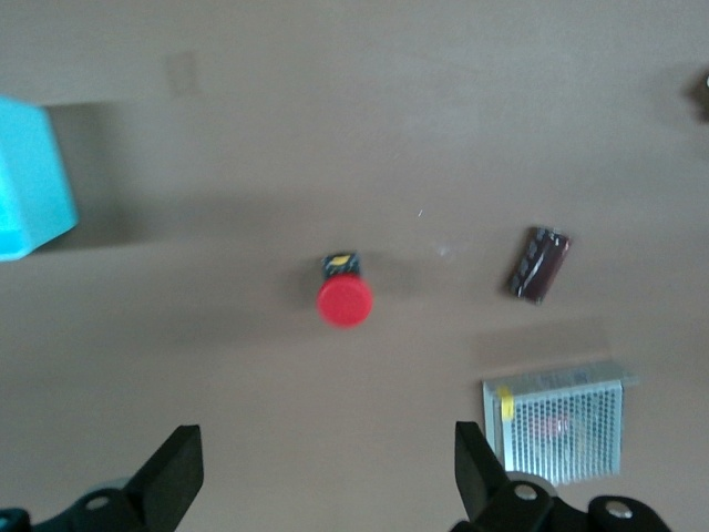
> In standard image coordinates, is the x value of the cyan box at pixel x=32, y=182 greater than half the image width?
no
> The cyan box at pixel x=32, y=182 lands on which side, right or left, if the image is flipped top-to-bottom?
left
